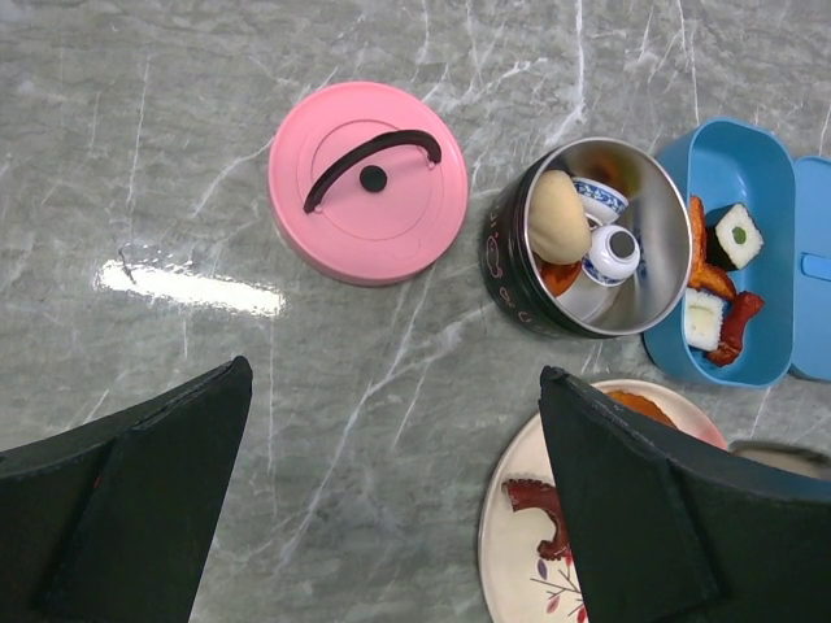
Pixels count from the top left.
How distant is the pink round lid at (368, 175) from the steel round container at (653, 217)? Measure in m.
0.186m

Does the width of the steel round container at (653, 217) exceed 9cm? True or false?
true

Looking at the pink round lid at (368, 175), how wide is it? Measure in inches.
4.7in

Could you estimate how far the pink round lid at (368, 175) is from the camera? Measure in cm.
30.2cm

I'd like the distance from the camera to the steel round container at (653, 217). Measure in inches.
12.9in

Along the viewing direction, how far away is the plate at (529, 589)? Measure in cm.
31.9cm

